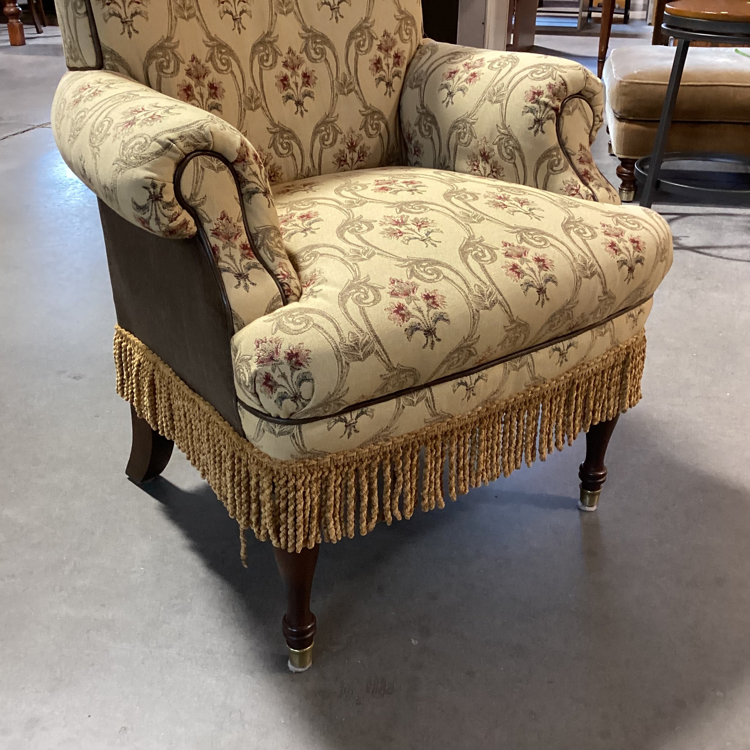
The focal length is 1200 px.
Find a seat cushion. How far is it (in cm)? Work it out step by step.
Pixel: (433, 284)
Opposite edges: (235, 335), (667, 227)
Span in pixels = √((667 - 235)² + (335 - 227)²) = 445 px
True span ≈ 60.3 cm
Depth = focal length × true span / span in pixels = 1200 × 60.3 / 445 = 162.6 cm
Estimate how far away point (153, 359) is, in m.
1.801
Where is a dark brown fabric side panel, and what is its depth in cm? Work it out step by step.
Pixel: (173, 308)
Opposite edges: (101, 202), (243, 434)
Span in pixels = √((243 - 101)² + (434 - 202)²) = 272 px
True span ≈ 37.2 cm
Depth = focal length × true span / span in pixels = 1200 × 37.2 / 272 = 164.1 cm
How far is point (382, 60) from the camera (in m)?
2.058
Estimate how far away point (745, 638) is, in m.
1.777
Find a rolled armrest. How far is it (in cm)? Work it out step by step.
Pixel: (200, 190)
Opposite edges: (63, 77), (299, 289)
Span in pixels = √((299 - 63)² + (289 - 77)²) = 317 px
True span ≈ 40.0 cm
Depth = focal length × true span / span in pixels = 1200 × 40.0 / 317 = 151.4 cm
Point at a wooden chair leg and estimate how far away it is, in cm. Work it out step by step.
Pixel: (298, 604)
Opposite edges: (296, 552), (299, 670)
Span in pixels = √((299 - 296)² + (670 - 552)²) = 118 px
True span ≈ 16.4 cm
Depth = focal length × true span / span in pixels = 1200 × 16.4 / 118 = 166.8 cm
